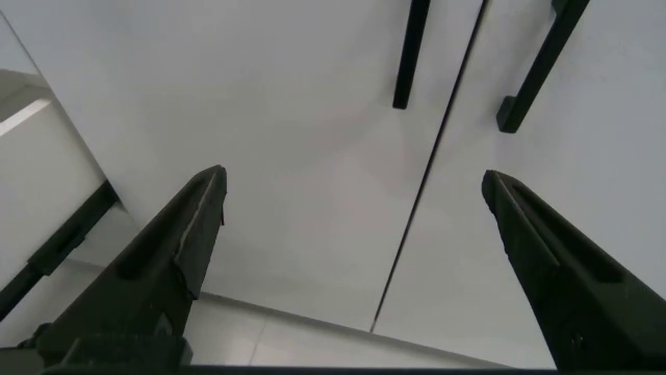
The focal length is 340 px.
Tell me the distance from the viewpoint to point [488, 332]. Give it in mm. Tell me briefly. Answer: Point [488, 332] sits 504 millimetres from the camera.
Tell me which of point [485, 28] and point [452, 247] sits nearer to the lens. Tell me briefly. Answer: Between point [485, 28] and point [452, 247], the one more in the foreground is point [485, 28].
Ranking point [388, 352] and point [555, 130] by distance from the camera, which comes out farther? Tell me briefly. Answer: Of point [388, 352] and point [555, 130], the one with the larger depth is point [388, 352].
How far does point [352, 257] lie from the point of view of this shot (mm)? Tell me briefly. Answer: Along the camera's viewing axis, point [352, 257] is 453 millimetres out.
